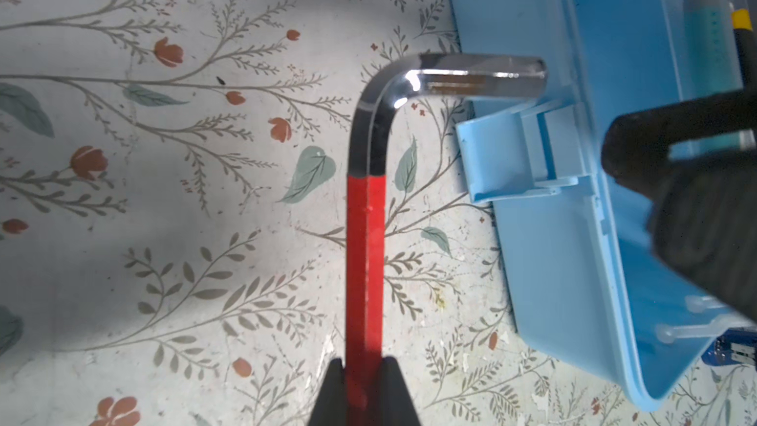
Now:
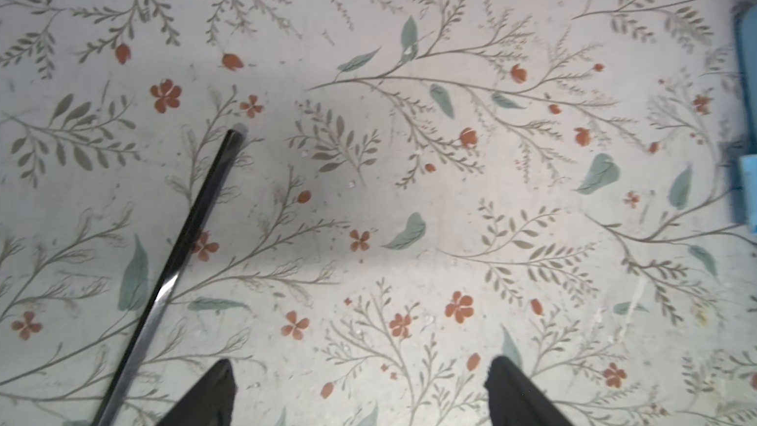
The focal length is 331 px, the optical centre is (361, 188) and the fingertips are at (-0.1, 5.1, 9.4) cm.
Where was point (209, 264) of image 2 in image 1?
out of view
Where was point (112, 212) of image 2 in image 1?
out of view
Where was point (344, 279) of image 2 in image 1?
out of view
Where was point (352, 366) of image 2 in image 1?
out of view
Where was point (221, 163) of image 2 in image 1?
out of view
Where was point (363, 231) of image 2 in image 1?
out of view
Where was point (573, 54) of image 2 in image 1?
[254, 19]
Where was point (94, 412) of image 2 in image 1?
out of view
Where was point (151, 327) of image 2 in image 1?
out of view
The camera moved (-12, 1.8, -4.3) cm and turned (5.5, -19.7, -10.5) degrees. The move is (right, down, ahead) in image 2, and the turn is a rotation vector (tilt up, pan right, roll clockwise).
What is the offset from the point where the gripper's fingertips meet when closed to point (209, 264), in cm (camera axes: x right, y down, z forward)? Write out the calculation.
Match in image 1: out of view, so can't triangulate
Depth: about 17.4 cm
Right of the camera: about -8.0 cm
Down from the camera: about 3.8 cm
Offset = (right, down, depth) - fingertips = (-8.0, 3.8, 17.4) - (-0.1, 5.1, 9.4) = (-7.9, -1.3, 8.0) cm
If I closed now, would that point be between the fingertips? no
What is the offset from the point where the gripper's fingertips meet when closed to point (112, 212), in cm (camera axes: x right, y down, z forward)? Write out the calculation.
Match in image 1: out of view, so can't triangulate
Depth: about 17.0 cm
Right of the camera = (x - centre x) * depth / focal length = (112 - 361) * 17.0 / 331 = -12.8 cm
Down from the camera = (y - centre y) * depth / focal length = (212 - 188) * 17.0 / 331 = 1.2 cm
Offset = (right, down, depth) - fingertips = (-12.8, 1.2, 17.0) - (-0.1, 5.1, 9.4) = (-12.7, -3.9, 7.6) cm
If I closed now, would that point be between the fingertips? no
